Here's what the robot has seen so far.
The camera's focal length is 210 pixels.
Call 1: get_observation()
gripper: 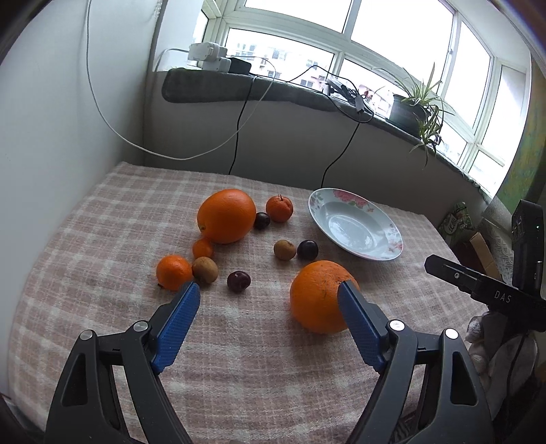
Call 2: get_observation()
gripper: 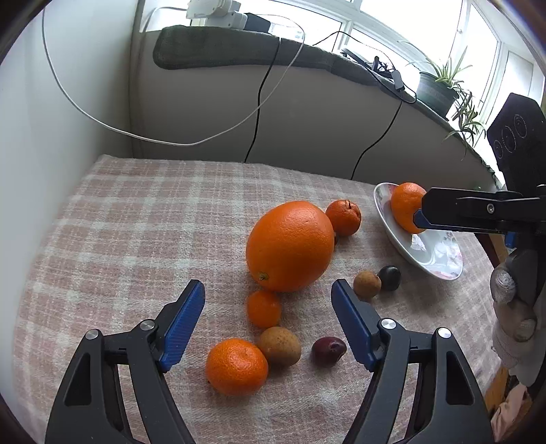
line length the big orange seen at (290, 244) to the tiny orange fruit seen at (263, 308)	5 centimeters
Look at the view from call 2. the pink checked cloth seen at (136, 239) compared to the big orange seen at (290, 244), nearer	the big orange
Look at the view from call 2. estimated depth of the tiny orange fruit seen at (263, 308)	14 centimeters
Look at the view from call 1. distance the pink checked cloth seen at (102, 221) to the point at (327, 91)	92 centimeters
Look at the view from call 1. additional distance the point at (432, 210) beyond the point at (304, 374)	54 centimeters
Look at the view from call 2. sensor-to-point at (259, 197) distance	24 centimeters
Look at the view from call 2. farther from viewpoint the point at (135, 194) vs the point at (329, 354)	the point at (135, 194)
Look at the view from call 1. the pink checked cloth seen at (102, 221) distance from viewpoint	23 centimeters
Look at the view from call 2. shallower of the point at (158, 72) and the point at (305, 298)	the point at (305, 298)
